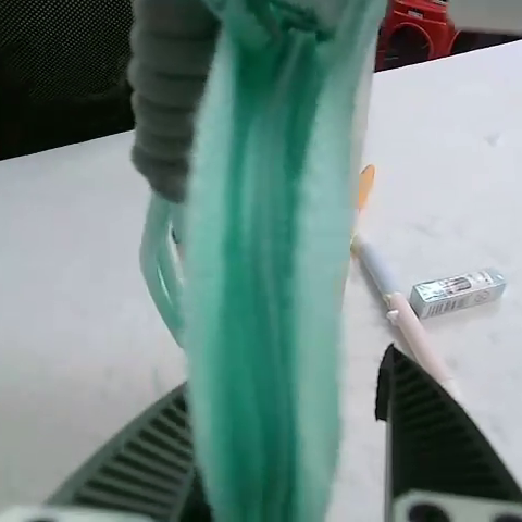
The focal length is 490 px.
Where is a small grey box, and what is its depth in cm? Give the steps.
Location: (457, 291)
Opposite edges: (410, 304), (504, 279)
Apparent span = √((504 − 410)² + (304 − 279)²) = 97 px
Physical span ≈ 6.1 cm
Distance = focal length × physical span ÷ apparent span = 490 × 6.1 ÷ 97 = 30.8 cm
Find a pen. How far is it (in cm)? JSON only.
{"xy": [395, 299], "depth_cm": 30.7}
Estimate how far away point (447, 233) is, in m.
0.36
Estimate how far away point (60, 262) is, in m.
0.34
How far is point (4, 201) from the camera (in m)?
0.38
